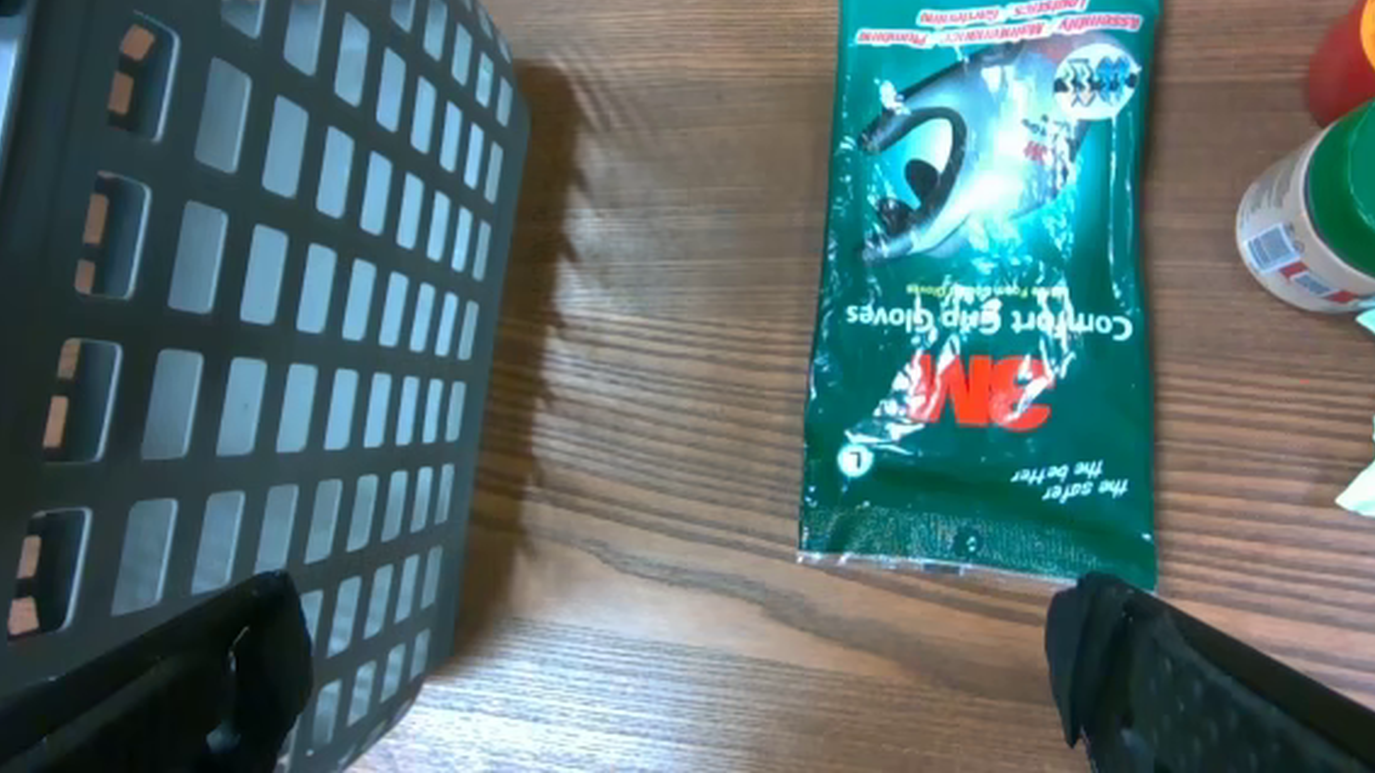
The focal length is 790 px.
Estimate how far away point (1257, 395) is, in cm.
31.9
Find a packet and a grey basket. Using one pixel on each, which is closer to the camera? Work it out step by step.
Packet: pixel (982, 363), depth ≈ 33.1 cm
Grey basket: pixel (227, 156), depth ≈ 19.8 cm
Depths: 19.8 < 33.1
Closer: grey basket
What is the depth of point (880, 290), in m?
0.347
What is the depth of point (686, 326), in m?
0.383
